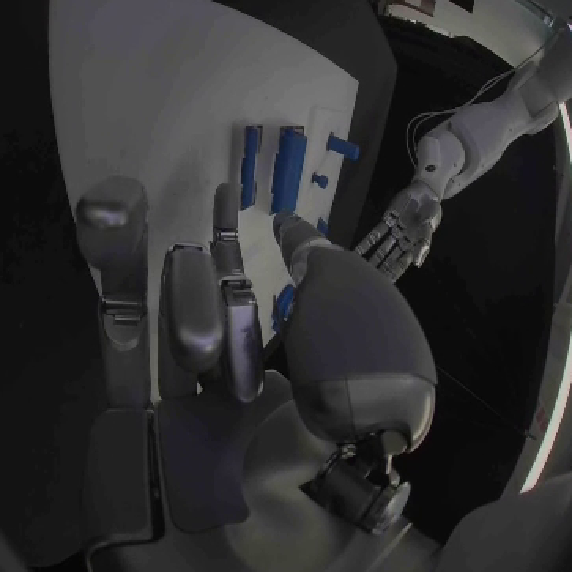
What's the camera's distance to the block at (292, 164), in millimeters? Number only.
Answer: 173
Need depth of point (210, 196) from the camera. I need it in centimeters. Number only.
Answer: 14.9
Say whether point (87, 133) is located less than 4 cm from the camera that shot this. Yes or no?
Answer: no
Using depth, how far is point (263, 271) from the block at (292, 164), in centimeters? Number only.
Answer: 12.4
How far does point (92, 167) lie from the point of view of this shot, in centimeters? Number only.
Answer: 7.0
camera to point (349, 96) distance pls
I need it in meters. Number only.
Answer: 0.275
